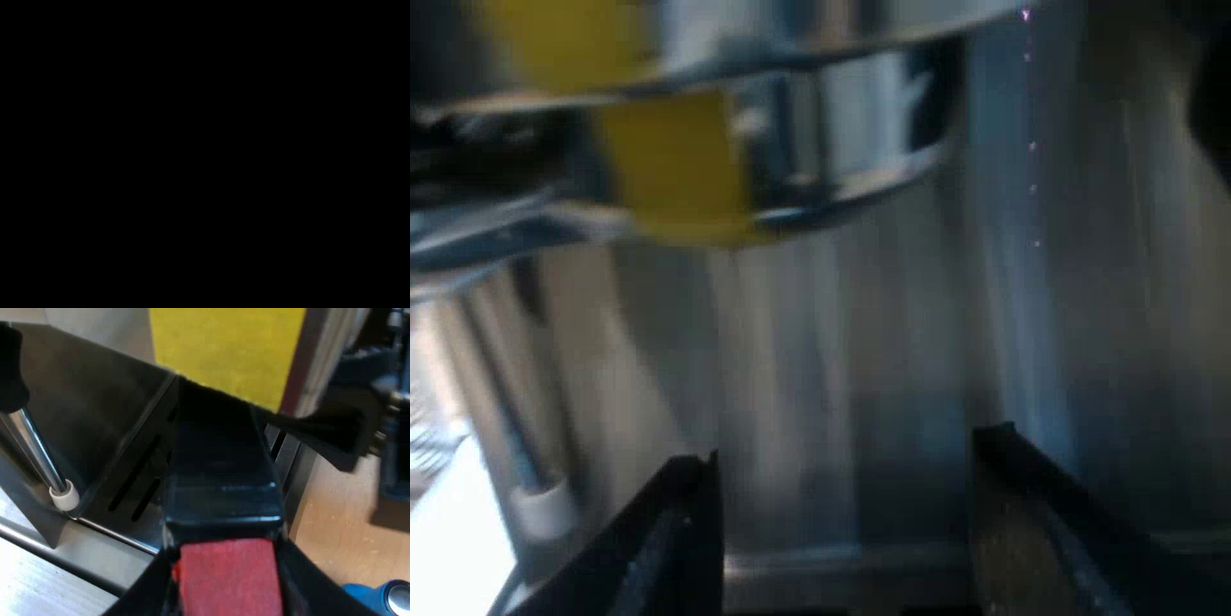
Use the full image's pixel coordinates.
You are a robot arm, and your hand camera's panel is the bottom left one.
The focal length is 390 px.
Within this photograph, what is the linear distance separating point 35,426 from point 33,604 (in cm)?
10.5

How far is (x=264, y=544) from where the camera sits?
78 mm

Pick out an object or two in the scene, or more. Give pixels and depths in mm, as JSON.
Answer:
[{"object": "coffee machine", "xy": [114, 416], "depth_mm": 241}, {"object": "yellow label", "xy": [224, 353], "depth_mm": 67}, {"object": "slotted drip tray", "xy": [138, 478], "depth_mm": 252}, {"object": "handle", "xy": [217, 475], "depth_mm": 82}, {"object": "steam pipe", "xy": [38, 455], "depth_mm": 174}, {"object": "wooden table", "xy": [333, 526], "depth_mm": 305}]

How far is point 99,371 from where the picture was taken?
0.204 m

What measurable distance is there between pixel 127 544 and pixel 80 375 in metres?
0.099

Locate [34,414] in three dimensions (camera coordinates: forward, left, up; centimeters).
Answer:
(16.7, 7.5, 2.4)

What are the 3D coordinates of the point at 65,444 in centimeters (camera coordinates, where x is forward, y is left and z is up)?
(19.8, 7.4, 1.4)

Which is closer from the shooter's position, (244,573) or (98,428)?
(244,573)

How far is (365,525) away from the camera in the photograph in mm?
308

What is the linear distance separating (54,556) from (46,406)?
9.6 centimetres

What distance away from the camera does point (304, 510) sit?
311mm

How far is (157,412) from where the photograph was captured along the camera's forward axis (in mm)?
282

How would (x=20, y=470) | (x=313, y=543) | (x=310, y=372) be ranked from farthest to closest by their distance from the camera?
1. (x=313, y=543)
2. (x=20, y=470)
3. (x=310, y=372)

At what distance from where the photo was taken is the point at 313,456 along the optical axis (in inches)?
10.87

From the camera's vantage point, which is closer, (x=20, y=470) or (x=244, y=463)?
(x=244, y=463)

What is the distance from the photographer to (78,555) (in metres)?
0.226

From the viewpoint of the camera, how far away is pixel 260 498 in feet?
0.259

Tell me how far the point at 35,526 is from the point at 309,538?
0.634 ft
